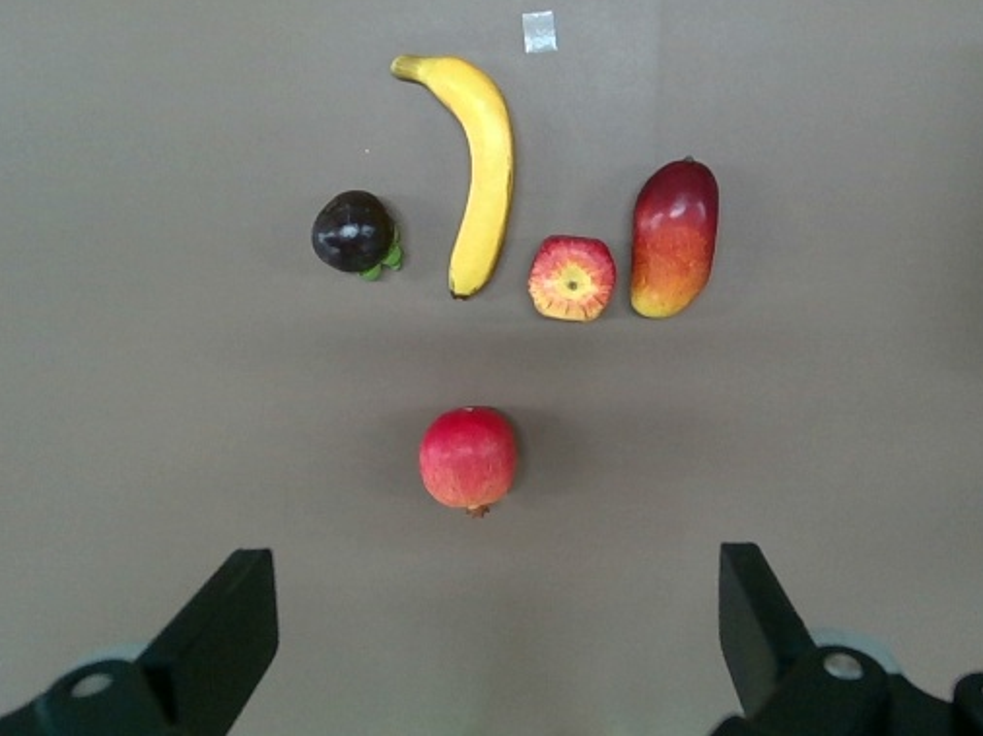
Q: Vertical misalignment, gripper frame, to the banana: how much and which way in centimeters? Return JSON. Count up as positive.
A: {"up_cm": 17}
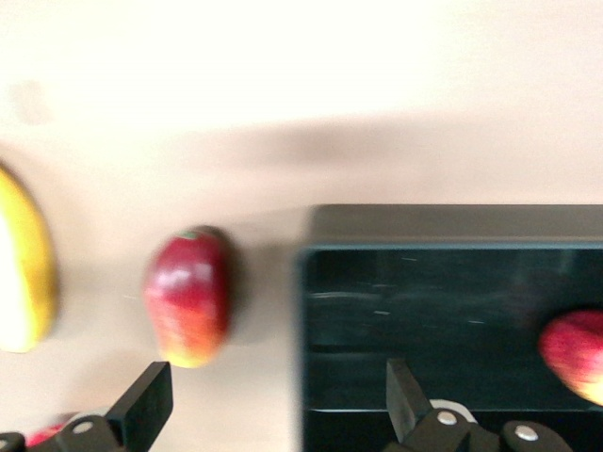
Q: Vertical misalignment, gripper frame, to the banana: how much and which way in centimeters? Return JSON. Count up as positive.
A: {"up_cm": 2}
